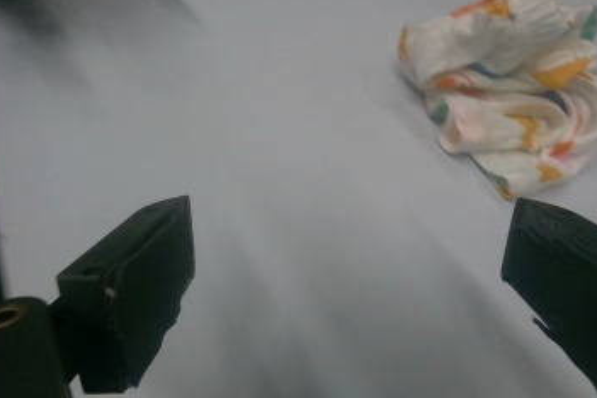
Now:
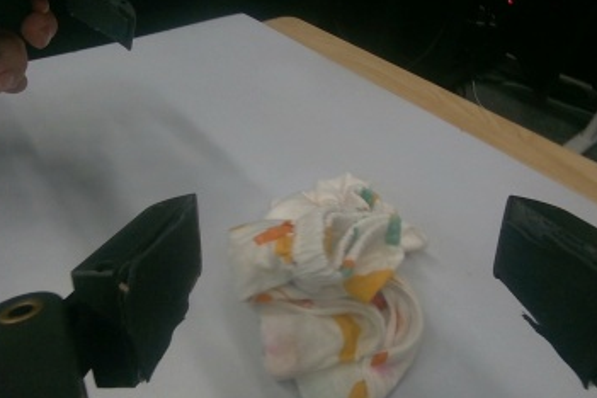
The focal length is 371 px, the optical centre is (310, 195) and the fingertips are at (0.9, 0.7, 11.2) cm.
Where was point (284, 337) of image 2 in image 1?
[472, 113]
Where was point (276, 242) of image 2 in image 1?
[482, 8]
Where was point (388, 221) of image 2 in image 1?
[592, 9]
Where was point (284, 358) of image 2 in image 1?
[474, 128]
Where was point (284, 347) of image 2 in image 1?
[473, 120]
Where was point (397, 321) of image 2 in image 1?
[578, 121]
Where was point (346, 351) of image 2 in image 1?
[527, 138]
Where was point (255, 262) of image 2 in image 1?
[454, 32]
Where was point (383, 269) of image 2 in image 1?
[573, 61]
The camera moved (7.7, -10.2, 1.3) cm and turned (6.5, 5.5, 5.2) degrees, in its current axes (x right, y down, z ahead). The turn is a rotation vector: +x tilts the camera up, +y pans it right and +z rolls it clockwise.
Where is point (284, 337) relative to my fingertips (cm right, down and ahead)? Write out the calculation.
Same point in image 1: (472, 113)
Lens distortion: small
Without the rotation = (472, 113) rotated by (-6.5, -5.5, -5.2) degrees = (423, 146)
Parallax in y = 146 − 337 = -191 px
Pixels from centre = 146 − 195 = -49 px
Depth = (focal length × move down − pixels from centre × move ahead) ÷ parallax = (371 × (-10.2) − (-49) × 1.3) ÷ (-191) = (-3784.2 − (-63.7)) ÷ (-191) = -3720.5 ÷ (-191) = 19.5 cm
Right of the camera = (x − centre x) × depth ÷ focal length = (284 − 310) × 19.5 ÷ 371 = -1.4 cm
Down from the camera = (y − centre y) × depth ÷ focal length = (337 − 195) × 19.5 ÷ 371 = 7.5 cm
Offset = (right, down, depth) − fingertips = (-1.4, 7.5, 19.5) − (0.9, 0.7, 11.2) = (-2.3, 6.8, 8.3) cm
Between the fingers? no
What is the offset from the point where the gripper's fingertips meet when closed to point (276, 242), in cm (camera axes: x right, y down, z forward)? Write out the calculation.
Same point in image 1: (482, 8)
Lens distortion: small
Without the rotation = (482, 8) rotated by (-6.5, -5.5, -5.2) degrees = (419, 52)
Parallax in y = 52 − 242 = -190 px
Pixels from centre = 52 − 195 = -143 px
Depth = (focal length × move down − pixels from centre × move ahead) ÷ parallax = (371 × (-10.2) − (-143) × 1.3) ÷ (-190) = (-3784.2 − (-185.9)) ÷ (-190) = -3598.3 ÷ (-190) = 18.9 cm
Right of the camera = (x − centre x) × depth ÷ focal length = (276 − 310) × 18.9 ÷ 371 = -1.7 cm
Down from the camera = (y − centre y) × depth ÷ focal length = (242 − 195) × 18.9 ÷ 371 = 2.4 cm
Offset = (right, down, depth) − fingertips = (-1.7, 2.4, 18.9) − (0.9, 0.7, 11.2) = (-2.6, 1.7, 7.7) cm
Between the fingers? no
